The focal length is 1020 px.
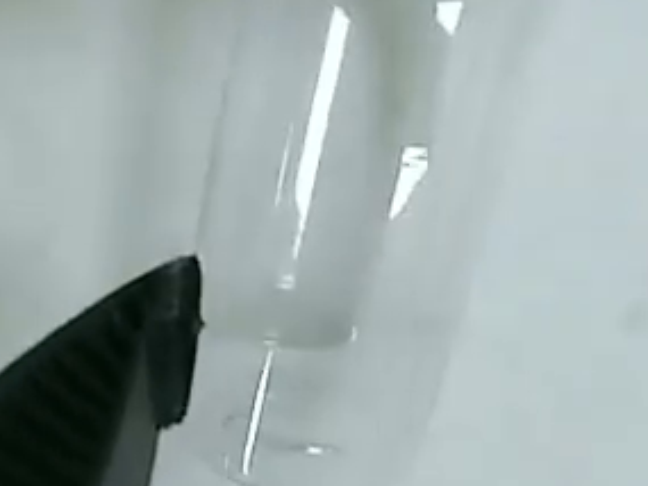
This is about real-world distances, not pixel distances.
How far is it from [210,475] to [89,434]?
4.14 inches

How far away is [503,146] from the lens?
7.16 inches

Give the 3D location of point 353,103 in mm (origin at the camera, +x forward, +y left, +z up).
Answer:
(177, -5, 24)

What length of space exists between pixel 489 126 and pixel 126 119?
0.06m

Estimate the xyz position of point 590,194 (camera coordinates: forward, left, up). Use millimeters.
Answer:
(187, -48, 9)

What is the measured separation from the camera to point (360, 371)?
19.8 cm

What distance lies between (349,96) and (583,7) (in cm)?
4.2

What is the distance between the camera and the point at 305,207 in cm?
18.4

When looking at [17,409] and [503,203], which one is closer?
[17,409]

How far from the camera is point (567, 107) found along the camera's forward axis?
7.07 inches

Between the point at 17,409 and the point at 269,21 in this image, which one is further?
the point at 269,21

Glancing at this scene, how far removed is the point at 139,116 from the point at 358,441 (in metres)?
0.08

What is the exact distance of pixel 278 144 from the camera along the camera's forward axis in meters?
0.18

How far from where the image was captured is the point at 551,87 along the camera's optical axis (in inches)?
7.00

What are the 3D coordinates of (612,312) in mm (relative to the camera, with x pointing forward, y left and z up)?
(197, -55, -13)

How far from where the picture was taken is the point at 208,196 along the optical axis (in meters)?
0.18

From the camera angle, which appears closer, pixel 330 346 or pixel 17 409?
pixel 17 409

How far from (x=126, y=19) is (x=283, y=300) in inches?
2.32

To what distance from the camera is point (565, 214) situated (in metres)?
0.19

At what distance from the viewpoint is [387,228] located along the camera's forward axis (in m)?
0.19

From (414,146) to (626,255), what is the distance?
0.05m
